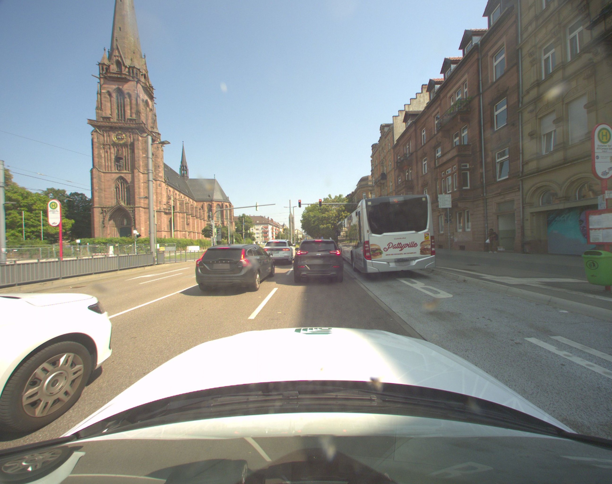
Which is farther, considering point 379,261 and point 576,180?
point 576,180

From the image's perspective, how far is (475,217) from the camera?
60.6ft

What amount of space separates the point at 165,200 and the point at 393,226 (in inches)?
3110

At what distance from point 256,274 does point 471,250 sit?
62.7 feet

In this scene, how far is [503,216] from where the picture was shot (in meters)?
16.8

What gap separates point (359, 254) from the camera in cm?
839

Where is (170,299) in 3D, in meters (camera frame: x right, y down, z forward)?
(-3.88, 1.60, 6.36)

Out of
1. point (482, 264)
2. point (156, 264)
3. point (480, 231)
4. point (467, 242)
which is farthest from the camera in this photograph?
point (467, 242)

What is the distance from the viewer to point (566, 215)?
12.8 meters

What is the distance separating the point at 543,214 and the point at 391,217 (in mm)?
12689

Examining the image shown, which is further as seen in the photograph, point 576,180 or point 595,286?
point 576,180

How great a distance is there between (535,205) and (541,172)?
203 cm

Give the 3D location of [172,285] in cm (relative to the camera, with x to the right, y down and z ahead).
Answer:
(-517, 165, 862)

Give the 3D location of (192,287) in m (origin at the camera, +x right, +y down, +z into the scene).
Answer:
(-4.12, 1.60, 8.01)

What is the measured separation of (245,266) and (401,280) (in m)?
5.36

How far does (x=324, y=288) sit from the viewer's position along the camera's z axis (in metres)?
7.57

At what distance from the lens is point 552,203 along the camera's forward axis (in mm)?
13390

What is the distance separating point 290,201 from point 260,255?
3984cm

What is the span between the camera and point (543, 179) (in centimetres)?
1319

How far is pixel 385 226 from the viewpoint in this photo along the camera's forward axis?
8095 millimetres

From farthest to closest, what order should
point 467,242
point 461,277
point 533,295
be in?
1. point 467,242
2. point 461,277
3. point 533,295

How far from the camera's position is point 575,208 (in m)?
12.4
